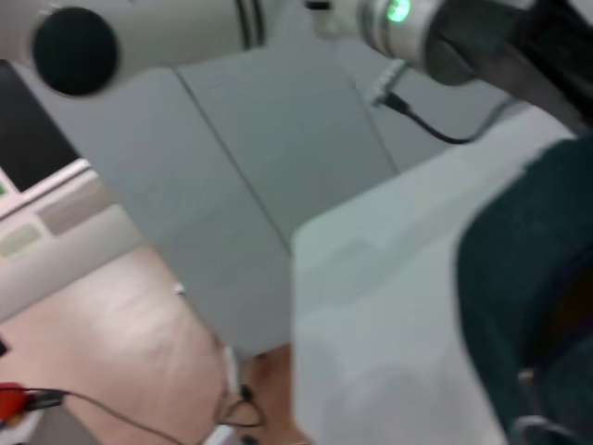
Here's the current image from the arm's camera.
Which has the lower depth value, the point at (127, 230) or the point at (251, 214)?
Should be the point at (251, 214).

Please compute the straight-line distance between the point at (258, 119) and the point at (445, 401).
Approximately 1.26 m.

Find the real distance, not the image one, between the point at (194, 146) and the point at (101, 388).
Close to 1.34 m.

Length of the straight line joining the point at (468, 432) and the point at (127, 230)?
About 4.00 m apart.

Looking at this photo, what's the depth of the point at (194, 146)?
I'd say 1.60 m.

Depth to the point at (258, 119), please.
Estimated at 1.57 m.

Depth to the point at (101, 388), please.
The depth is 2.40 m.

